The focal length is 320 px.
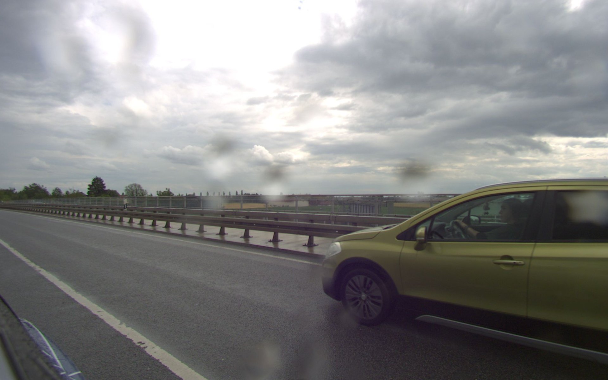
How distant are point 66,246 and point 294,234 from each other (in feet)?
23.1

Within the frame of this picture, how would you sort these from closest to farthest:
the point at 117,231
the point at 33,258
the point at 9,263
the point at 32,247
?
the point at 9,263, the point at 33,258, the point at 32,247, the point at 117,231

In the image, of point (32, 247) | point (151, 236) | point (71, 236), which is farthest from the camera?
point (71, 236)

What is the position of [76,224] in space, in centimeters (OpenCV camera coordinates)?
(-1242, 192, 1761)

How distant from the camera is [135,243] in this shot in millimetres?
9736

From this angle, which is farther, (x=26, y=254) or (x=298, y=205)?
(x=298, y=205)

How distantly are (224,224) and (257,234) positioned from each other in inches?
49.5

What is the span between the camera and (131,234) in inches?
477

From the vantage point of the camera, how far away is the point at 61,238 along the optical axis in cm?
1148

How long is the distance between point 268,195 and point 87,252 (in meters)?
7.06

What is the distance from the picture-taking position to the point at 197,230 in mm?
12327

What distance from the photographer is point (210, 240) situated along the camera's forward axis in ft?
32.3

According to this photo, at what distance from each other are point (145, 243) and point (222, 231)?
2382 millimetres

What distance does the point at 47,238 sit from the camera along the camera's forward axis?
37.5 feet

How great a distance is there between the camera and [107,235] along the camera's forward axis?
12.0 meters

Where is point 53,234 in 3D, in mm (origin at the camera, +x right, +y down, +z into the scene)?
(-9821, 1777, 12642)

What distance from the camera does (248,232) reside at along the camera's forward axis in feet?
37.0

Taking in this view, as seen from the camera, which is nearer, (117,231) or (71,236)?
(71,236)

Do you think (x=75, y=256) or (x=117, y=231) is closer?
(x=75, y=256)

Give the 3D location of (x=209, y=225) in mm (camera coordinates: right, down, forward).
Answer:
(-3072, 1232, 10824)

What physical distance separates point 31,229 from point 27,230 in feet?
1.61

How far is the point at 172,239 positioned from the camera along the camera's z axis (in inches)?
411

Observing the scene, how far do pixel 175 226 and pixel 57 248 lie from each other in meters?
5.33
